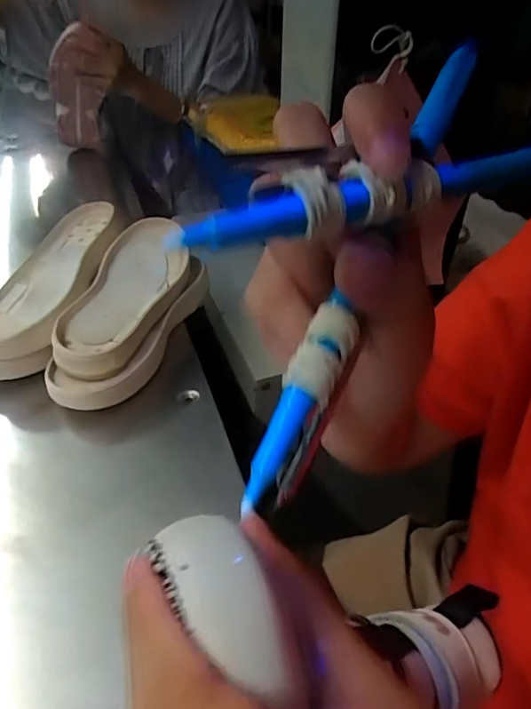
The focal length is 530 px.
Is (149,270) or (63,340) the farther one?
(149,270)

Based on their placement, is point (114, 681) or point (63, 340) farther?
point (63, 340)

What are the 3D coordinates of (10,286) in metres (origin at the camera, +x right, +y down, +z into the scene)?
(-0.273, -0.073, 0.564)

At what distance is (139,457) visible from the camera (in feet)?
1.492

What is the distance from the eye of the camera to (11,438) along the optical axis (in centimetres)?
46.2

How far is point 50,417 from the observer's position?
1.722 ft

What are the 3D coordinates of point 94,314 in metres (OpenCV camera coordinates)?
(-0.165, -0.038, 0.508)

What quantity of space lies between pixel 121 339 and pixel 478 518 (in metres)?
0.334

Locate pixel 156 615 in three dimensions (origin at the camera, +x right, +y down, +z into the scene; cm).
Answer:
(-2.6, 6.3, 12.7)

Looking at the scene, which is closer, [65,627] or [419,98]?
[65,627]

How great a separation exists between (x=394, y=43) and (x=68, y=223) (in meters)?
0.408

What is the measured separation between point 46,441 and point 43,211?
66.6cm

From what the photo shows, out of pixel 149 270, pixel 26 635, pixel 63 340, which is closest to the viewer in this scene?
pixel 26 635

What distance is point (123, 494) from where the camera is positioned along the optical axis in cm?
42.3

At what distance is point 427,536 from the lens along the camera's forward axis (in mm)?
499

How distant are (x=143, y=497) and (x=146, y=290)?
22.9cm

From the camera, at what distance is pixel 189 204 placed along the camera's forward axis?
3.744 ft

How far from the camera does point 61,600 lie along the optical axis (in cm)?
35.2

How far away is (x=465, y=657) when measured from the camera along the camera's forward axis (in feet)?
0.720

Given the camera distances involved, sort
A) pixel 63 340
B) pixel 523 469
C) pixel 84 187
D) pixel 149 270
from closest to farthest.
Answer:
pixel 523 469 → pixel 63 340 → pixel 149 270 → pixel 84 187

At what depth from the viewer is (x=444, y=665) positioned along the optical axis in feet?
0.703

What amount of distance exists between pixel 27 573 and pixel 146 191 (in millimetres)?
833

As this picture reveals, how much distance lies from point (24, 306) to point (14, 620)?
1.039ft
